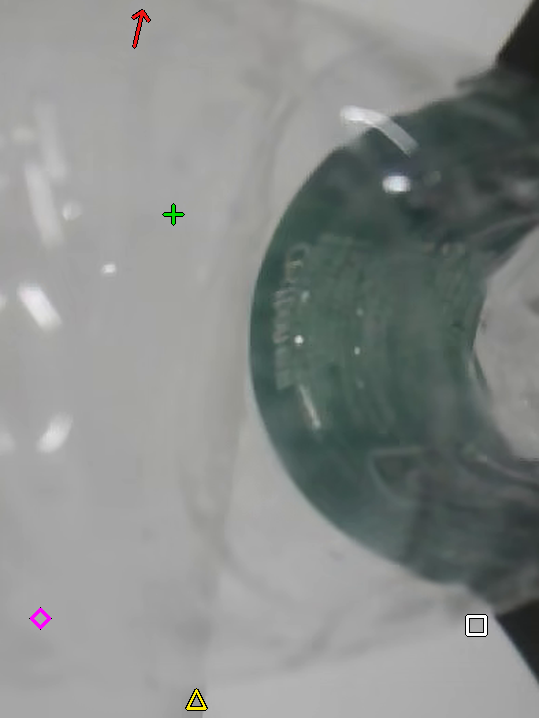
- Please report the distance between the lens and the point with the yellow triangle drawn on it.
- Roughly 0.424 meters.
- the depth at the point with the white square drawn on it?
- About 0.246 meters.
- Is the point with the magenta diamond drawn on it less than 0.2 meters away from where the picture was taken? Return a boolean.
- False
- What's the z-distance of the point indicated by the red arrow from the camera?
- I'd estimate 0.367 meters.
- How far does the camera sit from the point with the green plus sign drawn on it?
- I'd say 0.379 meters.
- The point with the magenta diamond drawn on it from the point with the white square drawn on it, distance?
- It's about 0.233 meters.
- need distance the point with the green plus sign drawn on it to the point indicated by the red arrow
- Roughly 0.110 meters in a straight line.
